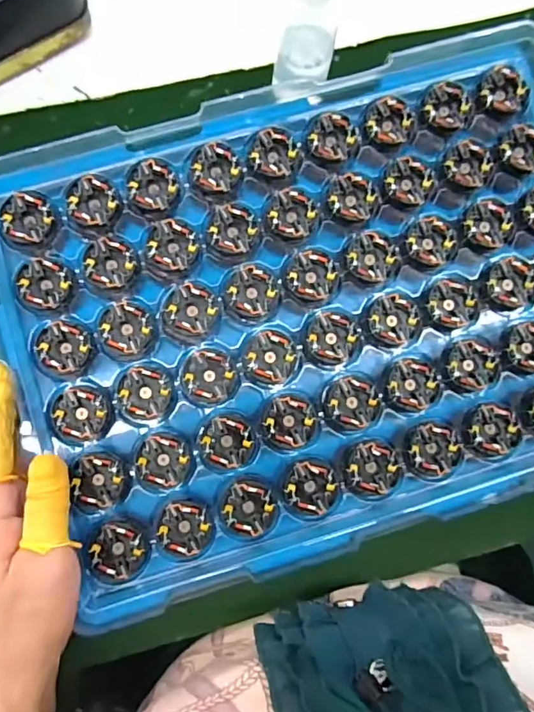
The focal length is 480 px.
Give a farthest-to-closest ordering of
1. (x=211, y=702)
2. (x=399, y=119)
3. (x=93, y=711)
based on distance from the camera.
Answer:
(x=399, y=119) → (x=93, y=711) → (x=211, y=702)

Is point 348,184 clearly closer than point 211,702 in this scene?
No

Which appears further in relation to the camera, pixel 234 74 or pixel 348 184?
pixel 234 74

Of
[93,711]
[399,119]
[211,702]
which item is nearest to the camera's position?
[211,702]

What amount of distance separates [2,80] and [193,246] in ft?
0.591

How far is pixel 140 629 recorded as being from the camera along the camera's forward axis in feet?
0.941

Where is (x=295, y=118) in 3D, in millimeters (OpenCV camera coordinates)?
(17, -149, 306)

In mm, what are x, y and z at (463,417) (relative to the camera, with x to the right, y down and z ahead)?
(117, 37, 296)

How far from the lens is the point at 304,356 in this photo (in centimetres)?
29.5

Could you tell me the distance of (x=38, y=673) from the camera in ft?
0.736

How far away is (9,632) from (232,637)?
127 millimetres

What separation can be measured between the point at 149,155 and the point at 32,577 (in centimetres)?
24.1

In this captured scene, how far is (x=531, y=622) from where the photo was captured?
0.227m

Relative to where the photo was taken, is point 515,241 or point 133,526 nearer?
point 133,526

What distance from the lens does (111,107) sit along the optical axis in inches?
12.75

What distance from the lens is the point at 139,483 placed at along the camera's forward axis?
27.6 cm

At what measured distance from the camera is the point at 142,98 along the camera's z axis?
32.7cm

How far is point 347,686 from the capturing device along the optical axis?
0.207m

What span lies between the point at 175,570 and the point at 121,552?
0.106ft

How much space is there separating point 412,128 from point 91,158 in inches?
7.91

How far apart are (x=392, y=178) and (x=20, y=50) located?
253 mm

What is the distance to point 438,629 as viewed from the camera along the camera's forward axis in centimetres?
22.3

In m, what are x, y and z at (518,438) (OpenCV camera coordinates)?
(0.149, 0.049, 0.297)
